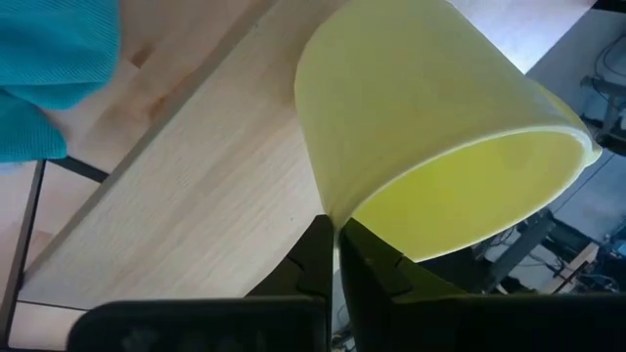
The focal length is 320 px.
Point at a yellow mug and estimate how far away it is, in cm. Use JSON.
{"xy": [448, 146], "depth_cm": 8.4}
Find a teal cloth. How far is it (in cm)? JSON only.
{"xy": [60, 33], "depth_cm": 19.0}
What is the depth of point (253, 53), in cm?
14.5
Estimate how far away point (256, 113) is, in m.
0.162
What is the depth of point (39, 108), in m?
0.230
